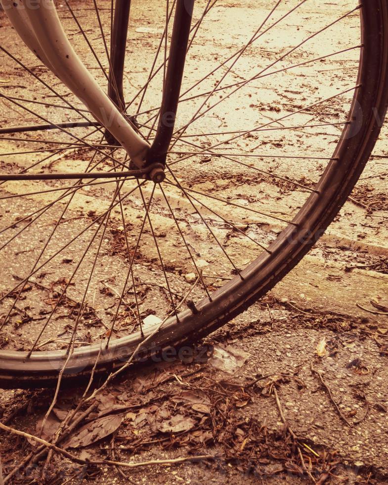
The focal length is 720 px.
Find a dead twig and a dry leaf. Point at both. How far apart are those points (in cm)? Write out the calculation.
Dead twig: pixel (44, 450), depth ~ 75.3 cm
Dry leaf: pixel (94, 431), depth ~ 78.6 cm
Difference across the image ~ 4.9 cm
Depth difference = 78.6 - 75.3 = 3.3 cm
Straight-line distance = sqrt(difference across the image**2 + depth difference**2) = sqrt(4.9**2 + 3.3**2) = 5.9 cm
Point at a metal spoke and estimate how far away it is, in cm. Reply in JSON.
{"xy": [263, 70], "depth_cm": 89.1}
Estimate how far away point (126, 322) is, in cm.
91.3
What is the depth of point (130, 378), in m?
0.843
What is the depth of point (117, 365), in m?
0.836
